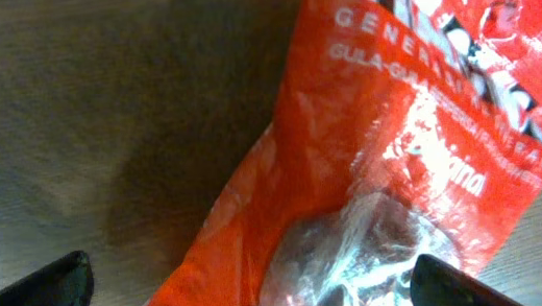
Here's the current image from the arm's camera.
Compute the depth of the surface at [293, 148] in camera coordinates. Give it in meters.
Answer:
Relative to the camera, the surface at [293, 148] sits at a depth of 0.085 meters.
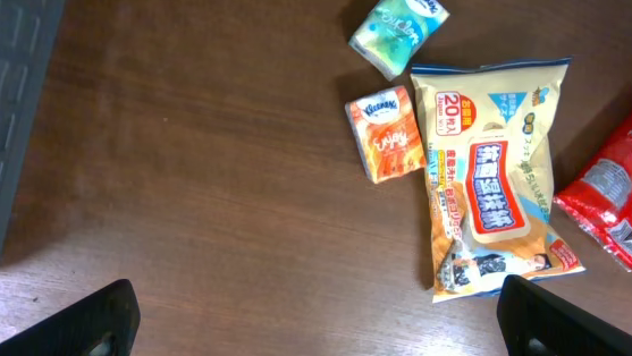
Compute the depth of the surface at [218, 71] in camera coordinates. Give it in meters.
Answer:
Relative to the camera, the surface at [218, 71] sits at a depth of 0.324 meters.
